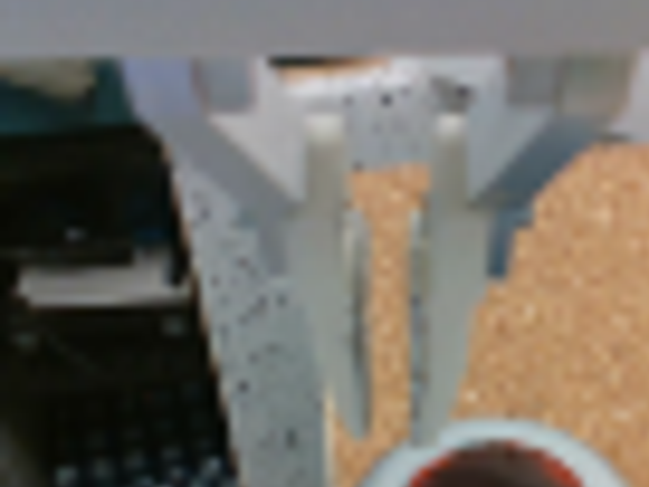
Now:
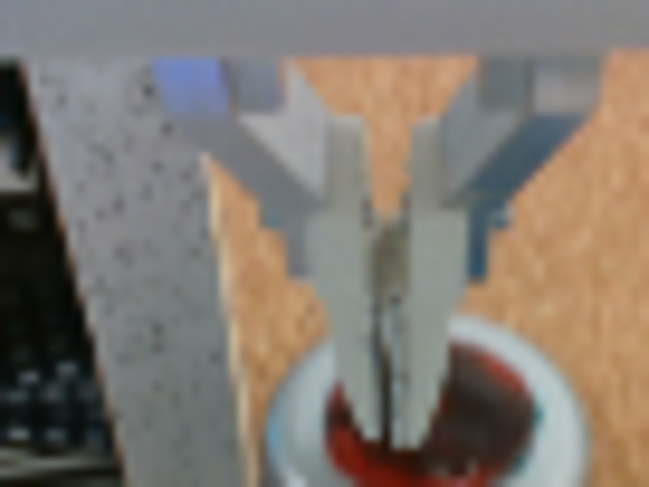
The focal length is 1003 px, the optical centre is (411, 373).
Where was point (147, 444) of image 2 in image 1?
out of view
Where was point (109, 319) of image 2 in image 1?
[247, 420]
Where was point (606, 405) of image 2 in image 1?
out of view
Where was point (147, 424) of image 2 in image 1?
out of view
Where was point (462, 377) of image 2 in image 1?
[523, 479]
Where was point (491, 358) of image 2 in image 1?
[551, 462]
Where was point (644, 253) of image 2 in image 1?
out of view
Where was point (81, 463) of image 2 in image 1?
out of view
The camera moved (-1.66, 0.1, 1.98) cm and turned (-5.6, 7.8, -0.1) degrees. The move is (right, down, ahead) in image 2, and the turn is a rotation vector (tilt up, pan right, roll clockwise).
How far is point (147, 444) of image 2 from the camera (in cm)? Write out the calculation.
In image 1: out of view, so can't triangulate
Depth by eye ~ 133.3 cm
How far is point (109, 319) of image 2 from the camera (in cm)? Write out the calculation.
In image 1: (247, 420)
Lens distortion: small
Without the rotation = (247, 420) rotated by (5.6, -7.8, 0.1) degrees = (103, 321)
Shift in x = 103 - 109 = -6 px, too small to triangulate
Depth by eye ~ 116.6 cm
